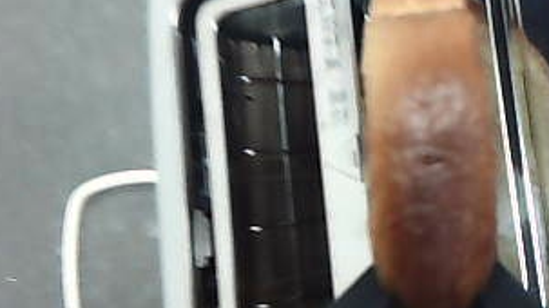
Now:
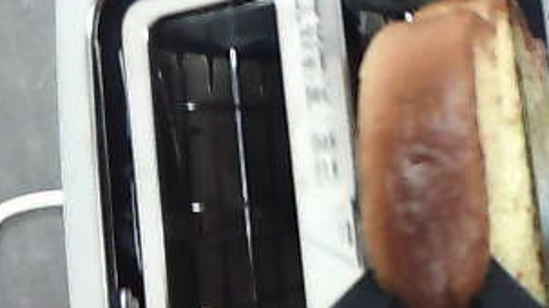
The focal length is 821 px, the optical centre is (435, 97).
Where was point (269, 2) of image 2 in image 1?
[300, 0]
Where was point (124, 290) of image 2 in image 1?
[197, 213]
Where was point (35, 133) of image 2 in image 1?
[114, 123]
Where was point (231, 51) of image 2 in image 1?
[274, 39]
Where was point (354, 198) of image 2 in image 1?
[360, 136]
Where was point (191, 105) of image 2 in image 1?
[245, 79]
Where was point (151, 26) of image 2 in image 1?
[218, 20]
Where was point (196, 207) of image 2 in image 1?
[249, 152]
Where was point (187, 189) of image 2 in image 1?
[243, 141]
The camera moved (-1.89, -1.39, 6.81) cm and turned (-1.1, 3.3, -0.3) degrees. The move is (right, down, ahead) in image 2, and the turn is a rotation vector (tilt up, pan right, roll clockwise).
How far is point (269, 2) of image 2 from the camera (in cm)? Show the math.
In image 1: (300, 0)
Lens distortion: small
With the camera's turn undone = (300, 0) rotated by (1.1, -3.3, 0.3) degrees = (251, -18)
Disparity in y = -18 − 2 = -20 px
Pixels from centre = -18 − 97 = -115 px
Depth = (focal length × move down − pixels from centre × move ahead) ÷ disparity = (821 × (-1.39) − (-115) × 6.81) ÷ (-20) = (-1141.19 − (-783.15)) ÷ (-20) = -358.04 ÷ (-20) = 17.9 cm
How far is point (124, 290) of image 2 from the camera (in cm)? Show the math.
In image 1: (197, 213)
Lens distortion: small
With the camera's turn undone = (197, 213) rotated by (1.1, -3.3, 0.3) degrees = (145, 198)
Disparity in y = 198 − 290 = -92 px
Pixels from centre = 198 − 97 = 101 px
Depth = (focal length × move down − pixels from centre × move ahead) ÷ disparity = (821 × (-1.39) − 101 × 6.81) ÷ (-92) = (-1141.19 − 687.81) ÷ (-92) = -1829 ÷ (-92) = 19.9 cm
